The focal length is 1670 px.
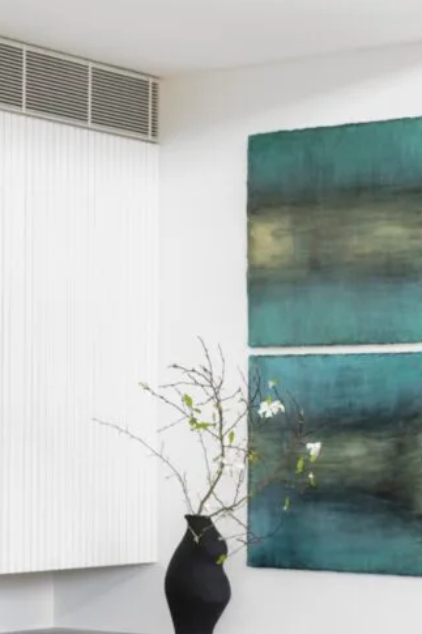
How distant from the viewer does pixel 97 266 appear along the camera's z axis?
22.7ft

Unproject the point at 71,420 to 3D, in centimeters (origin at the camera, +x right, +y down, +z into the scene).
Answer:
(-57, 42, 679)

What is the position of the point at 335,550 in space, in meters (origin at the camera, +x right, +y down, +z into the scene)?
(0.48, 0.91, 6.49)

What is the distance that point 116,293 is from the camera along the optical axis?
7.00 metres

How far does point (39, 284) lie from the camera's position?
670 centimetres

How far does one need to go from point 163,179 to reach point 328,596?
193 cm

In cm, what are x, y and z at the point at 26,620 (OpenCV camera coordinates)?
(-78, 128, 706)

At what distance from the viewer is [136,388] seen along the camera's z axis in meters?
7.06

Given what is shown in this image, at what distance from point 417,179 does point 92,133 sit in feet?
4.58

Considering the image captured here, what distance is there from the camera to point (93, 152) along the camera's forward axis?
695cm

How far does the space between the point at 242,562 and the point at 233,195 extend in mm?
1512

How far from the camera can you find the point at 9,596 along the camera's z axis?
698cm

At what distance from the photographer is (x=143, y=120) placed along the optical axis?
715 centimetres

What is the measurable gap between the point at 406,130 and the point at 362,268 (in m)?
0.55

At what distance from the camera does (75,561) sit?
22.2 feet

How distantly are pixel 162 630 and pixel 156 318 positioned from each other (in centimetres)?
133

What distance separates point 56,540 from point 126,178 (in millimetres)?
1542

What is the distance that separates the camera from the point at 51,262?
22.1ft
